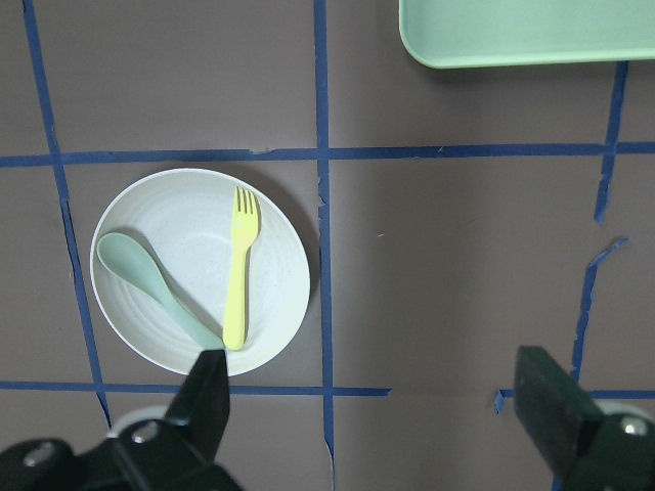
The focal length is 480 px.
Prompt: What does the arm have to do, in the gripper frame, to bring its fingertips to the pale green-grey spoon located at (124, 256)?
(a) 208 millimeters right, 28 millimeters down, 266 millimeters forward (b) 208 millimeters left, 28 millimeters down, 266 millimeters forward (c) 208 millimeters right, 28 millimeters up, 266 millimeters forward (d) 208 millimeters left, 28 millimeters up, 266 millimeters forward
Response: (b)

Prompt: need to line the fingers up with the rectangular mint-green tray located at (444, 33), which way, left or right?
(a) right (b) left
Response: (a)

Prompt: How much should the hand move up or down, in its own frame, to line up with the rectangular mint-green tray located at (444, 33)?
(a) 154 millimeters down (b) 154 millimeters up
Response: (b)

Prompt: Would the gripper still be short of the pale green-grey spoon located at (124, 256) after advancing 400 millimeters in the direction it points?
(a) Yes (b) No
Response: (b)

